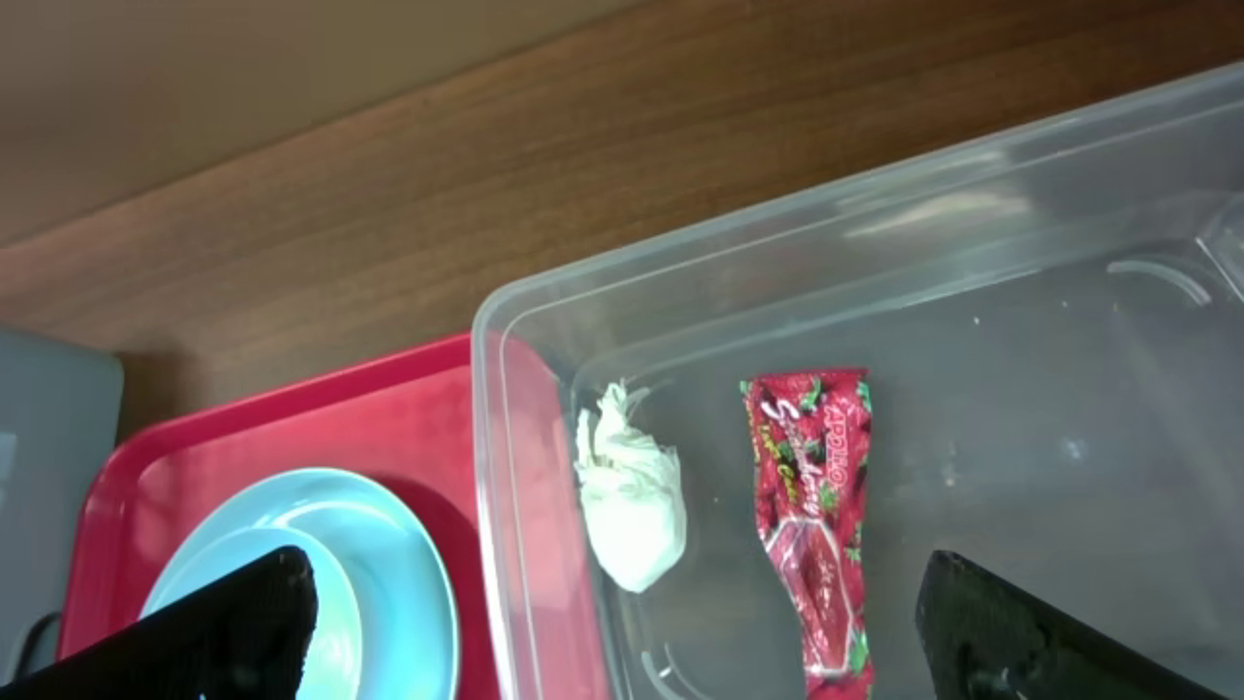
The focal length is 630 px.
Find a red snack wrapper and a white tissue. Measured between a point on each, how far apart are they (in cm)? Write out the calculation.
Red snack wrapper: pixel (809, 407), depth ≈ 27.1 cm
White tissue: pixel (624, 465), depth ≈ 27.5 cm
Difference across the image ≈ 8.3 cm
Depth difference = 27.5 - 27.1 = 0.4 cm
Total distance = √(difference across the image² + depth difference²) = √(8.3² + 0.4²) = 8.3 cm
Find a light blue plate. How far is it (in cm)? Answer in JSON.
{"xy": [381, 654], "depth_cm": 29.7}
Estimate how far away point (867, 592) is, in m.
0.263
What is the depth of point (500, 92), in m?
0.430
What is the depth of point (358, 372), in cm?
35.2
